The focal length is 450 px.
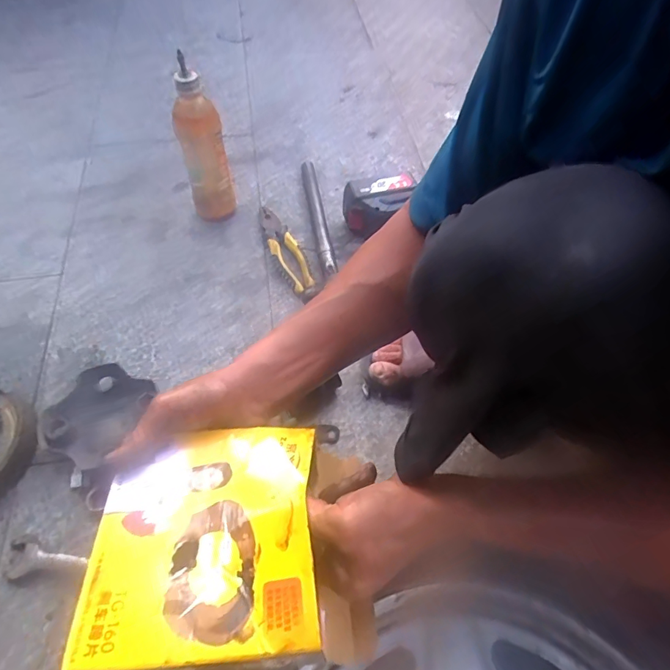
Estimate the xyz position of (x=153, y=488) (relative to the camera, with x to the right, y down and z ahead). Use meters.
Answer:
(-0.134, 0.112, 0.333)

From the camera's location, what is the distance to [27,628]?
1.426 ft

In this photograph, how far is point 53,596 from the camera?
0.447 meters

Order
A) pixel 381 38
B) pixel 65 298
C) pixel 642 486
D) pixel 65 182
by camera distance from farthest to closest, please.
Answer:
pixel 381 38 → pixel 65 182 → pixel 65 298 → pixel 642 486

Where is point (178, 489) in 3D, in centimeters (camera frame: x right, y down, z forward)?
(-11.5, 11.3, 33.2)

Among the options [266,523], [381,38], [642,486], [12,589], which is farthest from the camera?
[381,38]

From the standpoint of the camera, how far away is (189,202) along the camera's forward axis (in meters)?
0.748

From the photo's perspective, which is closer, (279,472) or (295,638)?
(295,638)

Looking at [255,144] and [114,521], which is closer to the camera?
[114,521]

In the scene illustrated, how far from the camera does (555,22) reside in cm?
21.7

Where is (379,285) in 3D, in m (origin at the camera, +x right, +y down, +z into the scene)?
(0.036, -0.041, 0.371)

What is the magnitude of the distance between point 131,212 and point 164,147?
157 millimetres

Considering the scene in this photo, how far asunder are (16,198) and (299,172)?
1.552 feet

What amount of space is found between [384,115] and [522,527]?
81.9cm

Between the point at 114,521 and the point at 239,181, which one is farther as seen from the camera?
the point at 239,181

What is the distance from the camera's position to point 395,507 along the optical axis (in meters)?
0.287

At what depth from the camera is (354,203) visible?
2.170ft

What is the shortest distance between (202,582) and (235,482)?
0.216ft

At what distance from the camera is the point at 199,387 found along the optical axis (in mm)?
352

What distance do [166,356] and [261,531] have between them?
361 millimetres

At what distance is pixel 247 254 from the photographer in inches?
27.62

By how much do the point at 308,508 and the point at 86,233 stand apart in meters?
0.621

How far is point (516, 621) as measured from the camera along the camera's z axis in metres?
0.403
